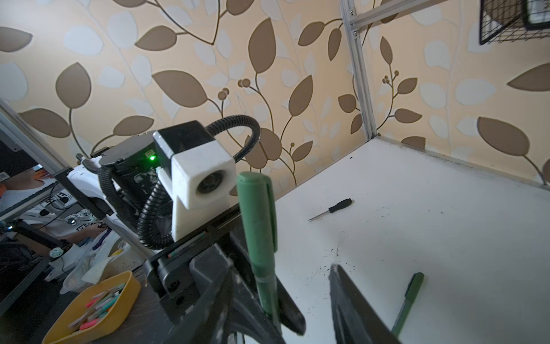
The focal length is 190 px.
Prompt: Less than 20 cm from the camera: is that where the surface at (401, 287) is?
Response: No.

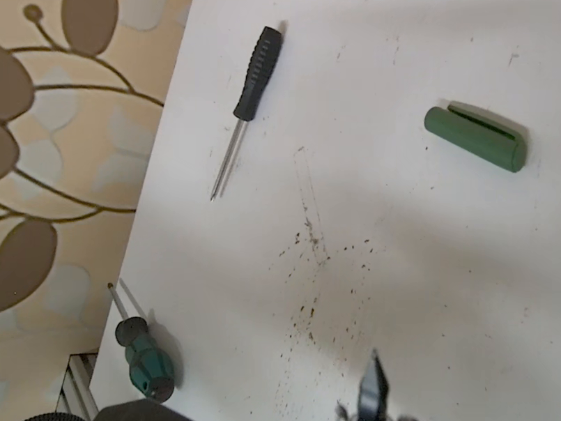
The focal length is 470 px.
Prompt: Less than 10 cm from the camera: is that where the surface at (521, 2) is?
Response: No.

